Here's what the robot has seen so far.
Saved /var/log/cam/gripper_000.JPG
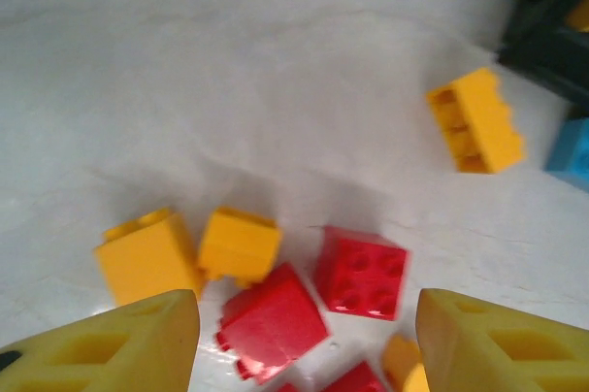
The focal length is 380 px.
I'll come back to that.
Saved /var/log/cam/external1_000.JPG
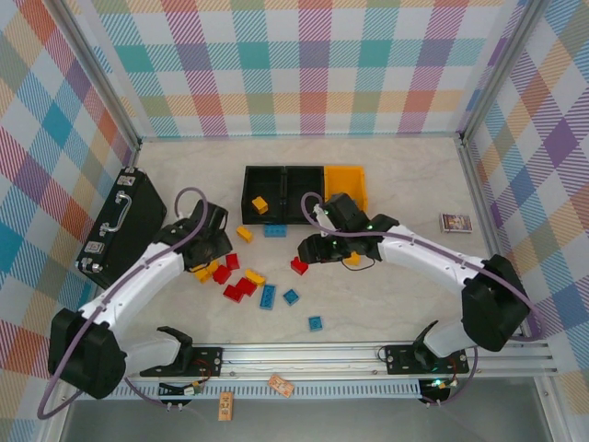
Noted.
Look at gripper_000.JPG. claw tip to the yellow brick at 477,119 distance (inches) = 5.1
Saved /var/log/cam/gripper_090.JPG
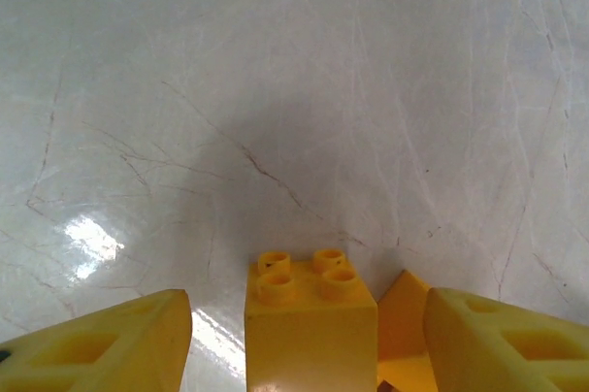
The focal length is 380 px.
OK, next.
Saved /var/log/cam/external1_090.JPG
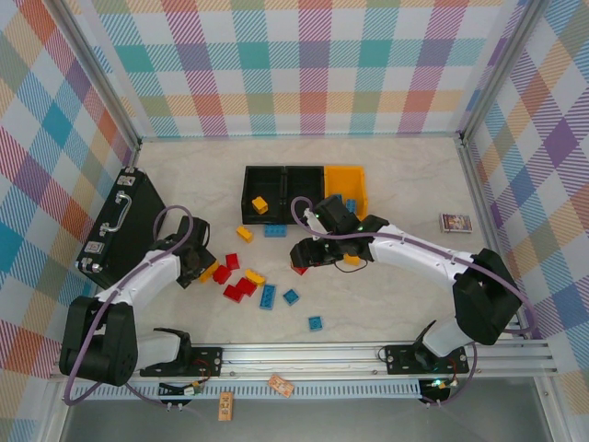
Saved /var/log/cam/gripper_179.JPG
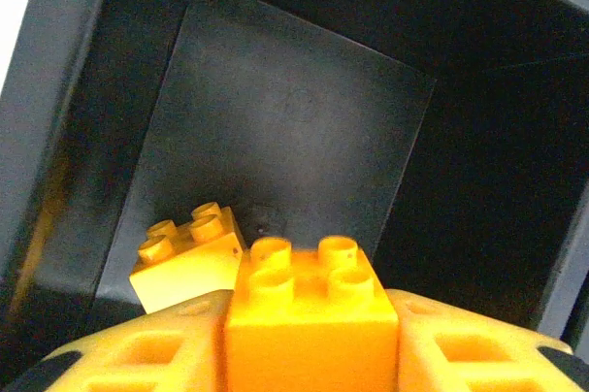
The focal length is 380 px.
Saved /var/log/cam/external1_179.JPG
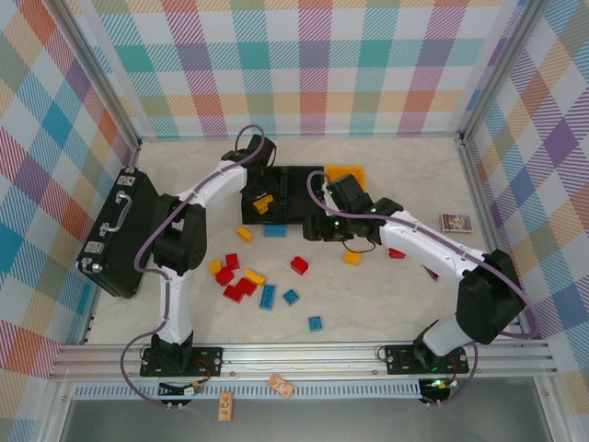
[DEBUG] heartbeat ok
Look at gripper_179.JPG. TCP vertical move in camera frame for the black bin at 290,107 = up
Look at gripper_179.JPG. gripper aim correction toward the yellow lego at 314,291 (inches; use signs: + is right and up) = [0.1, 0.7]
